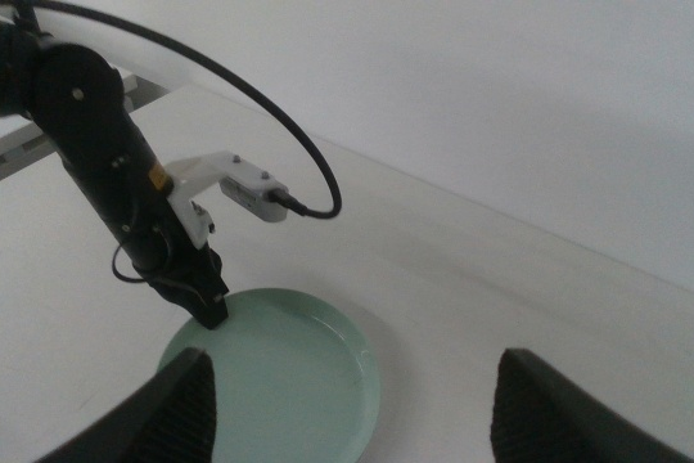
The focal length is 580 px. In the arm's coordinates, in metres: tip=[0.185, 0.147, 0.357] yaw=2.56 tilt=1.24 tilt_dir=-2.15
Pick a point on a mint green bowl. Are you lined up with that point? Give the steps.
Mint green bowl: pixel (289, 349)
Where the gripper would land if lowered straight down: below the picture
Error right in the picture ≈ -0.048 m
Error up in the picture ≈ 0.280 m
Picture right, in the arm's axes = (cos(yaw), sin(yaw)) = (cos(2.56), sin(2.56)) = (-0.836, 0.549)
Picture up, in the arm's axes = (-sin(yaw), cos(yaw)) = (-0.549, -0.836)
Move = error right × picture right + error up × picture up = -0.048 × (-0.836, 0.549) + 0.280 × (-0.549, -0.836) = (-0.114, -0.260) m
Target = tip + move = (0.185, 0.147) + (-0.114, -0.260) = (0.071, -0.113) m
Distance to move = √((-0.114)² + (-0.260)²) = 0.284 m
Lined up (within 0.02 m)? 0.284 ≥ 0.02, so no
